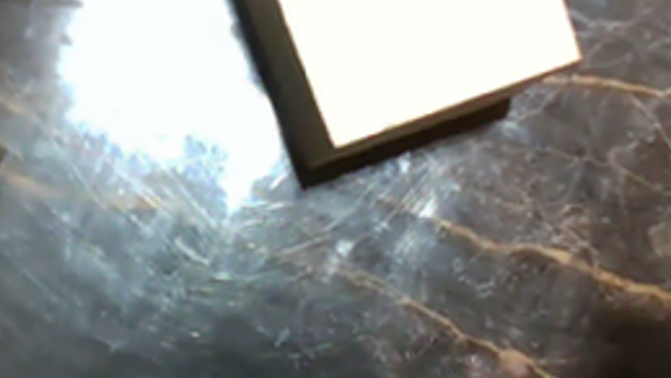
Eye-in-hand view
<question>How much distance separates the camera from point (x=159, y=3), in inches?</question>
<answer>10.0 inches.</answer>
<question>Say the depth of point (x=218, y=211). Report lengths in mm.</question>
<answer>253 millimetres.</answer>
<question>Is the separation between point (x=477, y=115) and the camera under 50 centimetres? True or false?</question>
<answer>True.</answer>
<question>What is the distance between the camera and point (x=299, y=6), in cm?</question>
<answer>20.9 centimetres.</answer>
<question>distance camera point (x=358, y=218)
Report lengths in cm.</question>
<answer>25.6 centimetres.</answer>
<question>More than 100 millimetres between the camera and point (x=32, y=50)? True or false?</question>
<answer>True.</answer>
